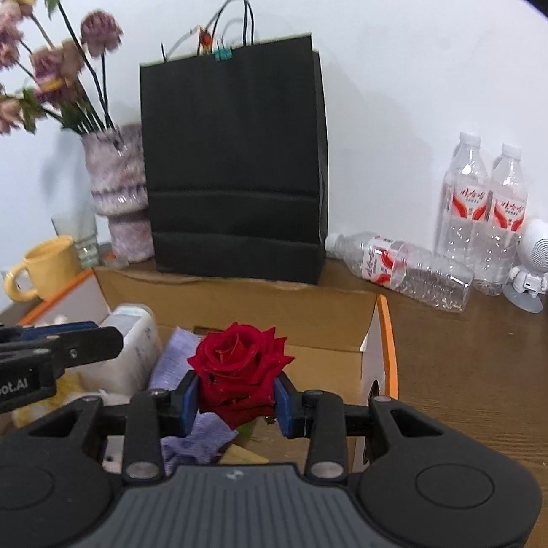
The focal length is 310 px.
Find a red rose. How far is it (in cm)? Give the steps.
Location: (239, 362)
Edges: (227, 329), (258, 416)
Size in pixels = sqrt((258 - 227)^2 + (416 - 329)^2) = 92 px
Physical size: about 4.3 cm
Depth = focal length * physical size / size in pixels = 310 * 4.3 / 92 = 14.5 cm
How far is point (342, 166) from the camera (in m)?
0.419
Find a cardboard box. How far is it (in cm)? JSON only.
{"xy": [337, 331], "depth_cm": 29.2}
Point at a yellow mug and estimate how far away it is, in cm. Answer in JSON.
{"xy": [51, 263], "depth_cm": 42.5}
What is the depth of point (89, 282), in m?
0.353
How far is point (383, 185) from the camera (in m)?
0.409
